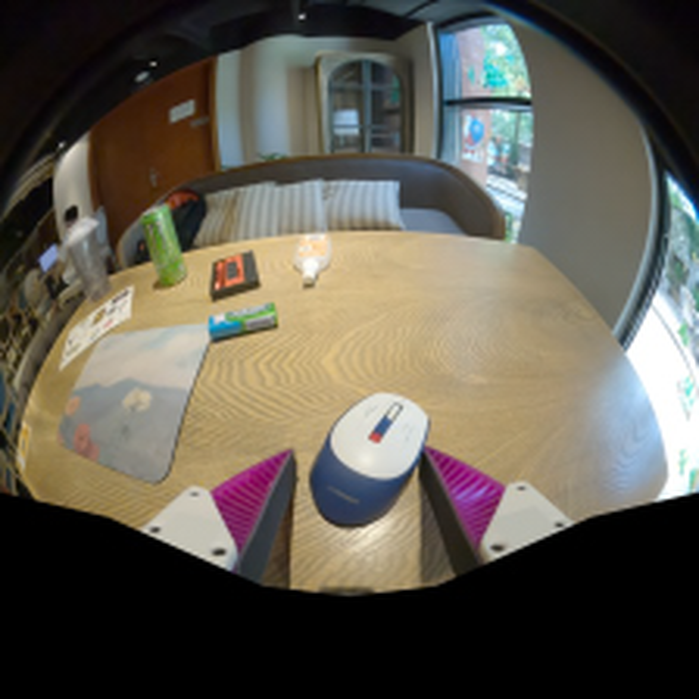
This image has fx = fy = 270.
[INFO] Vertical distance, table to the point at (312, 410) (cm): 0.0
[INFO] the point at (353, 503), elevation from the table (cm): 4.2
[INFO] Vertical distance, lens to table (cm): 20.2
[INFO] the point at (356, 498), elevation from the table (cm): 4.6
